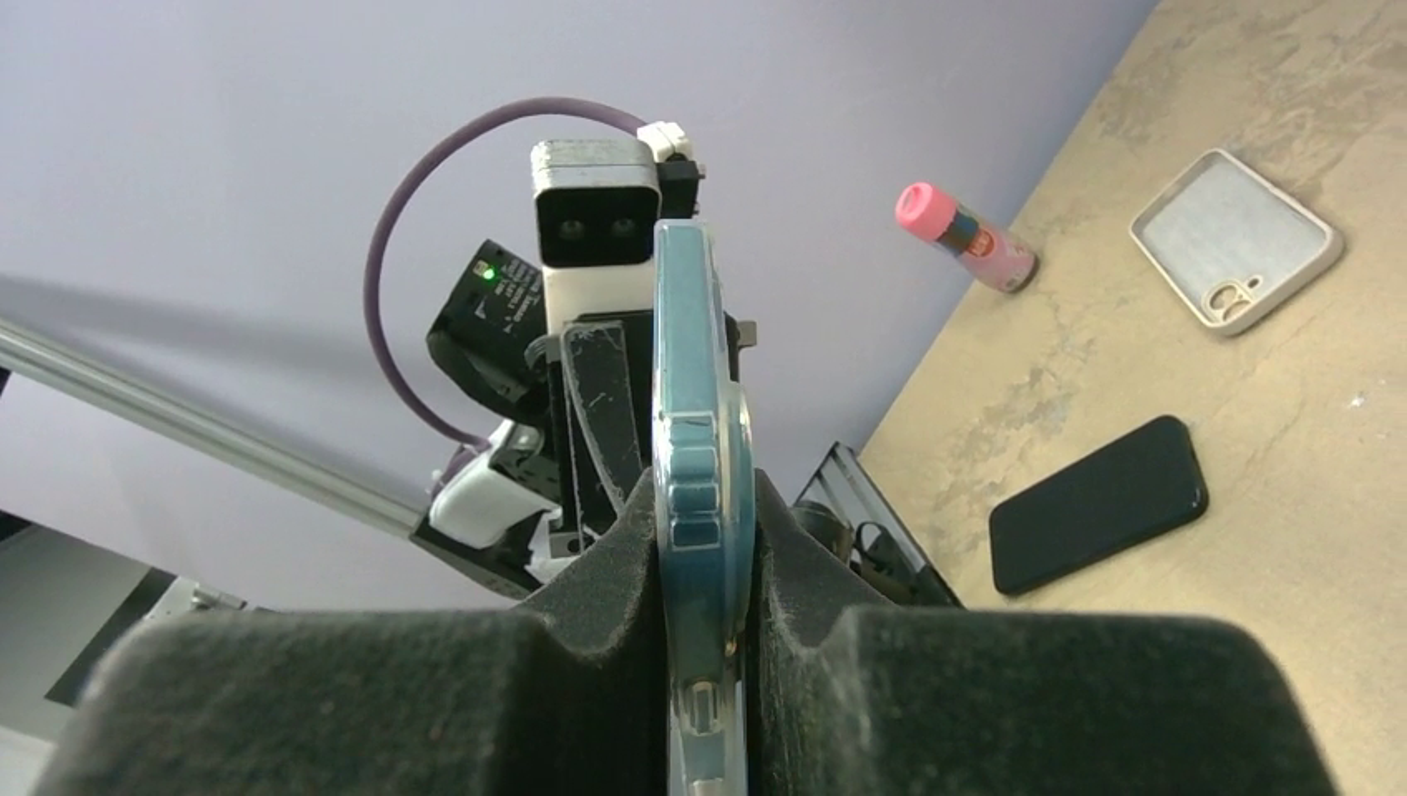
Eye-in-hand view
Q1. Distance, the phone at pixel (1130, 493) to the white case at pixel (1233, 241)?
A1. 175 millimetres.

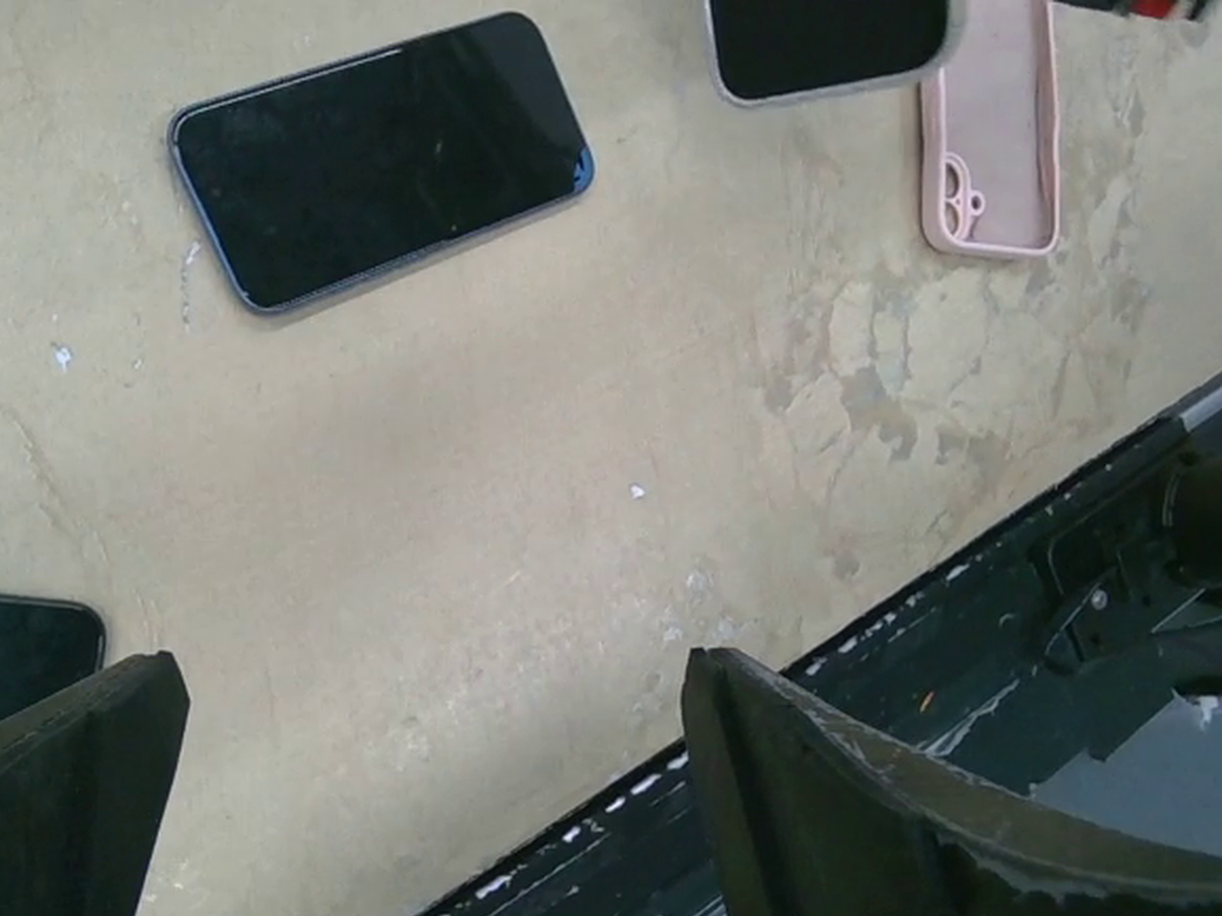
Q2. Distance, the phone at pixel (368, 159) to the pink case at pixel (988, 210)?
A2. 297 millimetres.

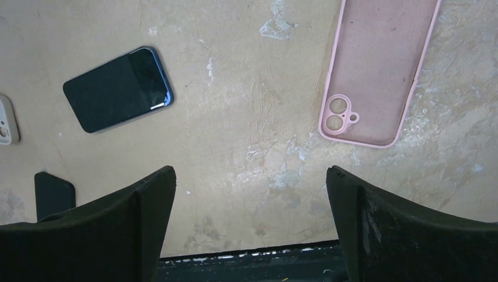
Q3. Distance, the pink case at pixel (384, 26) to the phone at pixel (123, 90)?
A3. 287 millimetres.

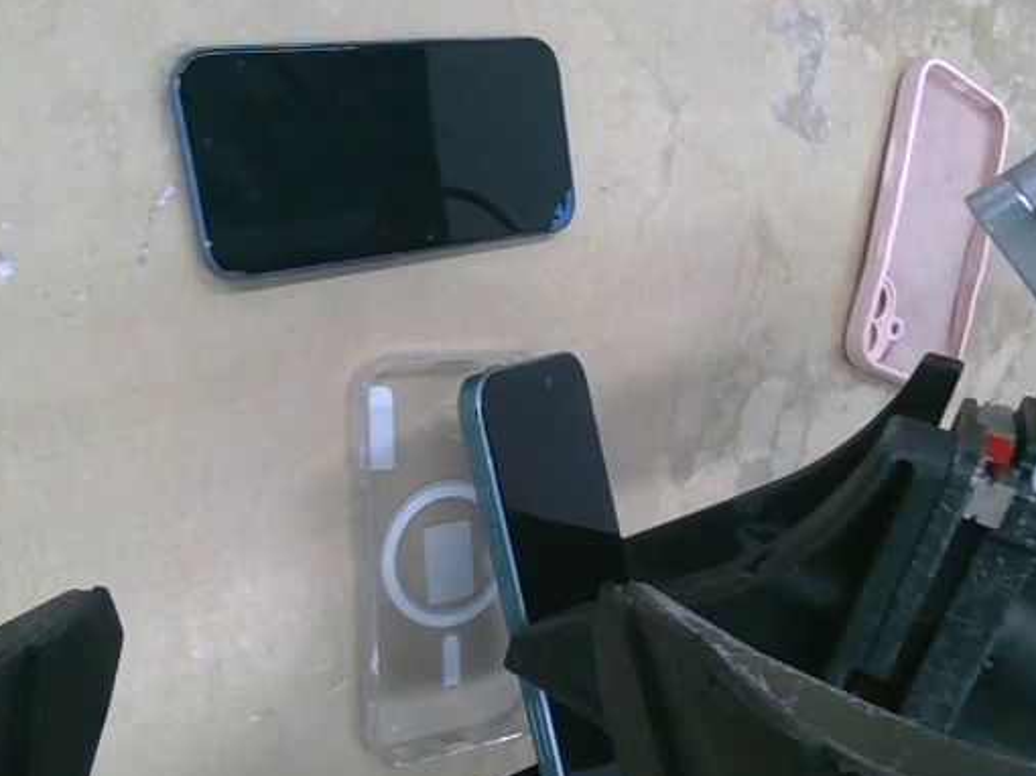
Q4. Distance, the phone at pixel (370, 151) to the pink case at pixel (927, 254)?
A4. 305 millimetres.

